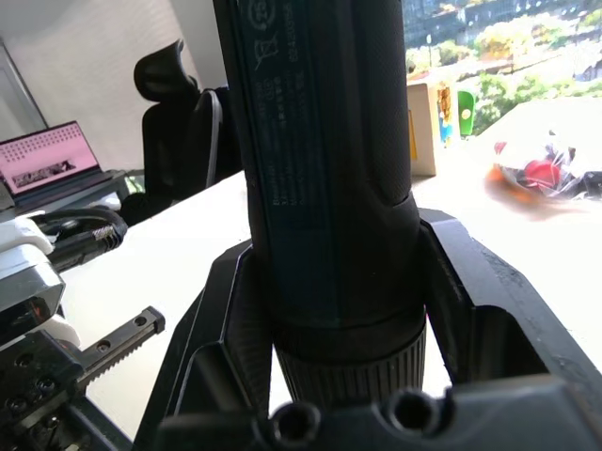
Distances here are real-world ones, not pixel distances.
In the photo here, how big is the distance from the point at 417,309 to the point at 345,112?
43 millimetres

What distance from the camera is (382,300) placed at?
0.072m

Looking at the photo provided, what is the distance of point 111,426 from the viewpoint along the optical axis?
0.158m

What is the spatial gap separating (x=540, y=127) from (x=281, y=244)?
1.550ft

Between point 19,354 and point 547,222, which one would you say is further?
point 547,222

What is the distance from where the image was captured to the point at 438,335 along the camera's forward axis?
7.2 centimetres

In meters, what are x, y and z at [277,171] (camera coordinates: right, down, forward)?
(-0.004, -0.009, 0.066)

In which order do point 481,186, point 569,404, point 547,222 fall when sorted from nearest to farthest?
1. point 569,404
2. point 547,222
3. point 481,186

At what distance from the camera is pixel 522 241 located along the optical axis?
0.344 meters

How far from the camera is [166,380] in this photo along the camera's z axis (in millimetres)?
59

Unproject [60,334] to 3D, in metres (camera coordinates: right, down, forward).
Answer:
(-0.117, 0.055, 0.177)

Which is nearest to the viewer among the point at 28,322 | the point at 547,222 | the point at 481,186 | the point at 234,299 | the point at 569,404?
the point at 569,404

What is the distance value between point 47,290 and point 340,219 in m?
0.124

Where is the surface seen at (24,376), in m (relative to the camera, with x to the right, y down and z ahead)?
(-0.113, 0.063, 0.149)

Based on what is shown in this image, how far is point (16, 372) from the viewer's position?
149 mm

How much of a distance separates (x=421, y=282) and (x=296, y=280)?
26 millimetres

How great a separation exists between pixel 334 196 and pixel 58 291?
129mm

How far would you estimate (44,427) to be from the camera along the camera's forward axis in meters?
0.150

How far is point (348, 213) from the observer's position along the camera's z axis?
66mm

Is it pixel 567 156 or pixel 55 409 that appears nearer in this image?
pixel 55 409

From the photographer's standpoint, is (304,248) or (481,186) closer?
(304,248)

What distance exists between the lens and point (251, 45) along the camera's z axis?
0.203ft

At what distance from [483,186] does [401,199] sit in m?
0.459
